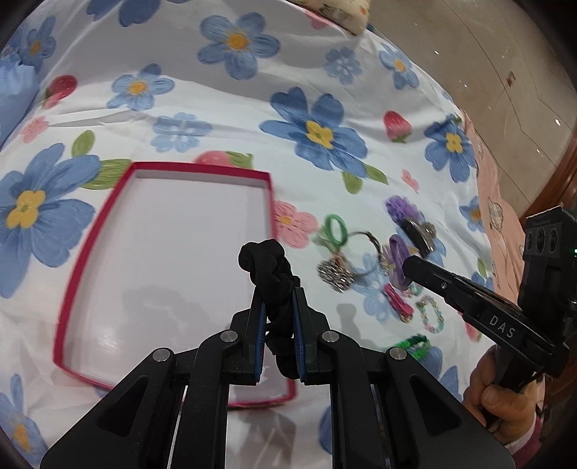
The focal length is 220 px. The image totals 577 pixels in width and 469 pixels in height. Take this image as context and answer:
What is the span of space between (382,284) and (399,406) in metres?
0.27

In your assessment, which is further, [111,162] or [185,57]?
[185,57]

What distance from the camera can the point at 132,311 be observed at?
170 mm

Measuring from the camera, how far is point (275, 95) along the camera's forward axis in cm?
43.5

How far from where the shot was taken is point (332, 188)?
1.233 feet

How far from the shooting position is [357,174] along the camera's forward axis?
457 mm

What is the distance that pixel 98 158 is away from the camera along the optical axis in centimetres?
25.2

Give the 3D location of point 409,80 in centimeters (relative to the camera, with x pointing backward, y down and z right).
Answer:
(-46.4, -48.0, 40.5)

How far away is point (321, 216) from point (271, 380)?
23.6 centimetres

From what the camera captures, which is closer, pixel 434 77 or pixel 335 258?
pixel 335 258

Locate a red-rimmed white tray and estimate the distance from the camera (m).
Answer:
[266,180], 0.321 m

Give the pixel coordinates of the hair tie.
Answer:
(397, 253)

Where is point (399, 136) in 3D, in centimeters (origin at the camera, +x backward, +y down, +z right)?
(-55.7, -30.7, 37.0)

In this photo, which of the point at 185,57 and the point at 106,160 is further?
the point at 185,57

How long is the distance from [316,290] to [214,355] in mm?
191

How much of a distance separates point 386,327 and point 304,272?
130 mm

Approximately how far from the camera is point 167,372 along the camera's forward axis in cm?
5.9

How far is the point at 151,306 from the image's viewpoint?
18.0cm

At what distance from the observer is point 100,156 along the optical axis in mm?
255

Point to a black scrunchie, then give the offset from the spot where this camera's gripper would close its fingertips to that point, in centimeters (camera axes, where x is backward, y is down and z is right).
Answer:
[268, 262], offset (2.0, -2.2, -0.5)
